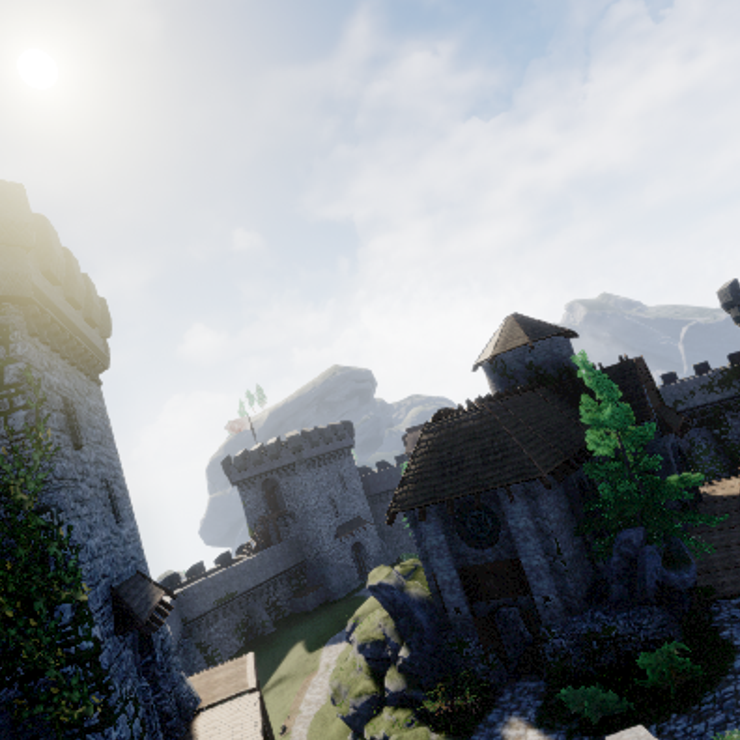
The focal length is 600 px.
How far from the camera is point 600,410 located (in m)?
24.8

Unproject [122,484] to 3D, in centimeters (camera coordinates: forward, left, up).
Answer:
(2336, 982, -460)

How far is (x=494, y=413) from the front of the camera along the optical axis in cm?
2493

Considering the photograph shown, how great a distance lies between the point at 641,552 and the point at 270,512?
4929 cm

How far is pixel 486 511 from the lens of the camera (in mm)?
24223

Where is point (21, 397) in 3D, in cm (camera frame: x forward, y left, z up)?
(1528, 907, -74)

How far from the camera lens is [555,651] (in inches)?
879

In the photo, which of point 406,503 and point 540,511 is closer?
point 540,511

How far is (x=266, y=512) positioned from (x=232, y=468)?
21.0 ft

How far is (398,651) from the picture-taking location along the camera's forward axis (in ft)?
82.0

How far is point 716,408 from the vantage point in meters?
55.3

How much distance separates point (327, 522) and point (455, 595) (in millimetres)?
39493

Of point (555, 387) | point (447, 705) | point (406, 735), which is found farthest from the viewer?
point (555, 387)

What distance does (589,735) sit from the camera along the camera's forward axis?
18750mm

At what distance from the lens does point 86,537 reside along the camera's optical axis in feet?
53.5

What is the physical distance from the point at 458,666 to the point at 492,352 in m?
18.0

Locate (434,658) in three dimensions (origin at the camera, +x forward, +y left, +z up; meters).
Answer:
(24.45, -2.61, -11.87)

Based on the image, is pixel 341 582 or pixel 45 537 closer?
pixel 45 537

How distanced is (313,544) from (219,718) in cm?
4169

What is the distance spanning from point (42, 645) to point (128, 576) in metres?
5.64

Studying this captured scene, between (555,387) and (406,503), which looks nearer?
(406,503)

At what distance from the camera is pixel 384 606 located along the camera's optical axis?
26.6 meters

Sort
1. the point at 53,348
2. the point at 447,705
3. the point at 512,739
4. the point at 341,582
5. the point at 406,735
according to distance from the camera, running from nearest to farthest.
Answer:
the point at 53,348 < the point at 512,739 < the point at 406,735 < the point at 447,705 < the point at 341,582
